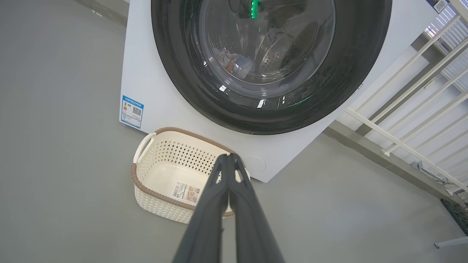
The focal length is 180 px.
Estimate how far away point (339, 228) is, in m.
0.735
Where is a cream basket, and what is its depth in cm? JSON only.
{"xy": [173, 164], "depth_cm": 59.3}
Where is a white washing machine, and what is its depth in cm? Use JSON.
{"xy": [246, 70], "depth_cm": 47.1}
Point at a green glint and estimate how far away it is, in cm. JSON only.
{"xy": [254, 15], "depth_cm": 39.3}
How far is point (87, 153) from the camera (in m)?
0.500
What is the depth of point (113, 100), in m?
0.669
